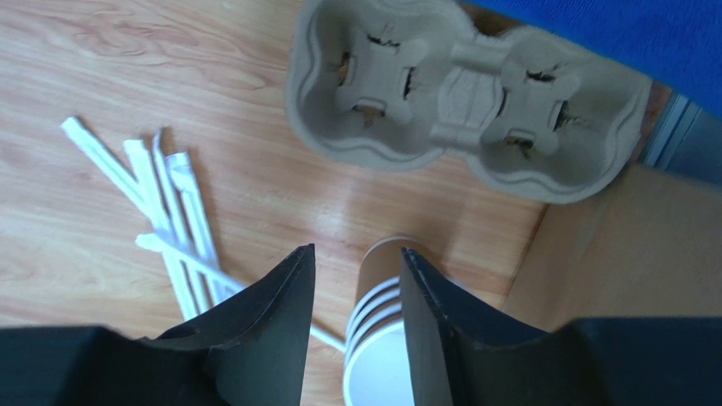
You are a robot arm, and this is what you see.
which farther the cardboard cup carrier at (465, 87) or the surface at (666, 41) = The cardboard cup carrier at (465, 87)
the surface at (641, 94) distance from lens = 9.3 inches
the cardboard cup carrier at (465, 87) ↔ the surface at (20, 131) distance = 12.3 inches
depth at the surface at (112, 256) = 12.7 inches
